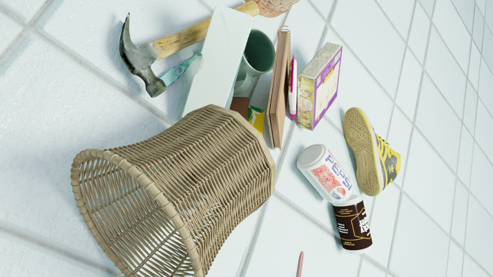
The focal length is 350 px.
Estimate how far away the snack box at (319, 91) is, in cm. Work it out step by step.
Edges: (322, 47), (312, 130)
Real size ~ 18.9 cm
Size in the image = sqrt((322 - 312)**2 + (130 - 47)**2) = 84 px
Depth = focal length * real size / size in the image = 350 * 18.9 / 84 = 78.7 cm
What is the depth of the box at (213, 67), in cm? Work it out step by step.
Edges: (217, 5), (184, 116)
Real size ~ 19.3 cm
Size in the image = sqrt((217 - 184)**2 + (116 - 5)**2) = 116 px
Depth = focal length * real size / size in the image = 350 * 19.3 / 116 = 58.2 cm
